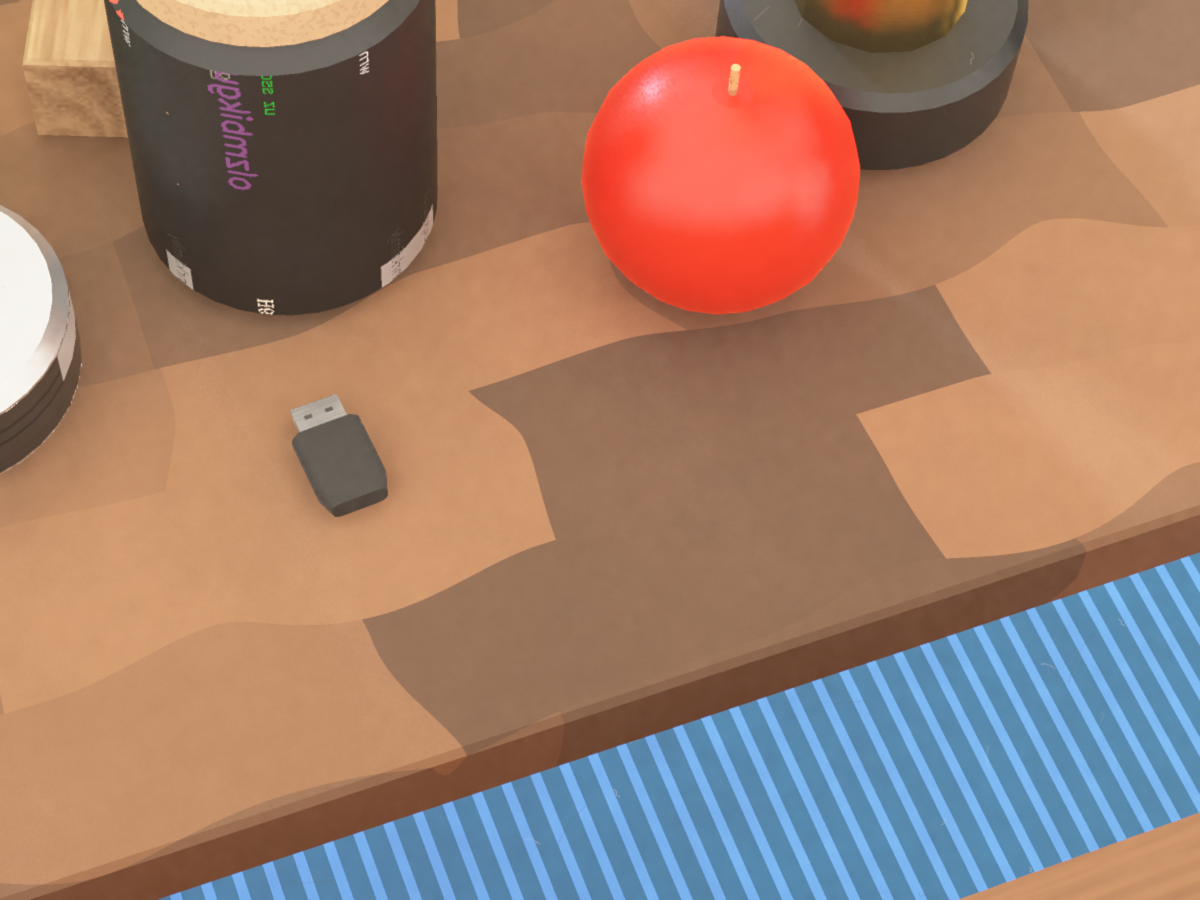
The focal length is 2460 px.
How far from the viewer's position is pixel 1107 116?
771 millimetres

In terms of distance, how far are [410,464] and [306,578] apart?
46 millimetres

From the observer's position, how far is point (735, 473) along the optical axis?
0.69m

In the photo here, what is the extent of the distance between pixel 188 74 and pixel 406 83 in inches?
2.37

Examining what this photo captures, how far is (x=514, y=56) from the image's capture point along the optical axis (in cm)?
77.2

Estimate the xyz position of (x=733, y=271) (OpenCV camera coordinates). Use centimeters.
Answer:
(3.7, -4.9, 67.7)

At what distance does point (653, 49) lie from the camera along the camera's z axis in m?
0.78

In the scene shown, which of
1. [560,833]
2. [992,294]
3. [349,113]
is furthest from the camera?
[560,833]

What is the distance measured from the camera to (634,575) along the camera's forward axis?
67.4cm

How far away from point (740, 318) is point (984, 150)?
0.335 feet

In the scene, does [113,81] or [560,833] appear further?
[560,833]

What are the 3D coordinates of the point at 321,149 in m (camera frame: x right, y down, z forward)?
(-0.073, -0.079, 0.649)

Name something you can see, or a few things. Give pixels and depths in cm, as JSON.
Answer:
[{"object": "cube", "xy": [72, 70], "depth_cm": 72.0}]

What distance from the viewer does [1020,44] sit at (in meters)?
0.74

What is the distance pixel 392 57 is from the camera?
0.64m

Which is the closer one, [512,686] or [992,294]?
[512,686]

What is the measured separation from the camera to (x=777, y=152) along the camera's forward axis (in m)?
0.67

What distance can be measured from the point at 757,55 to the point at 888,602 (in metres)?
0.16
